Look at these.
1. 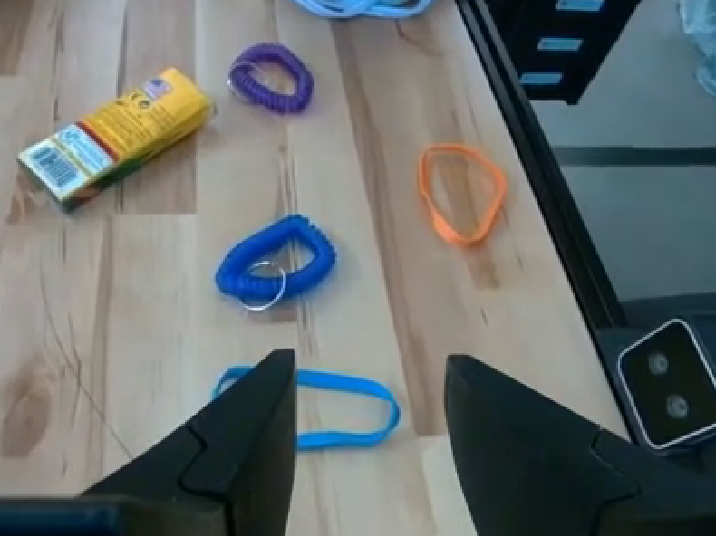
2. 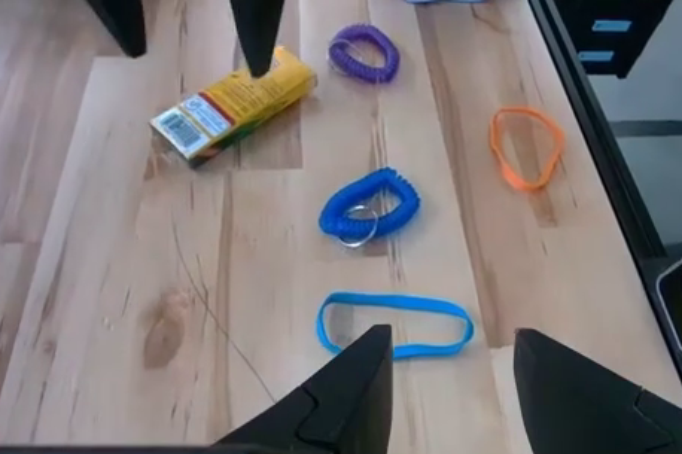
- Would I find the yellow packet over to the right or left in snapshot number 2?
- left
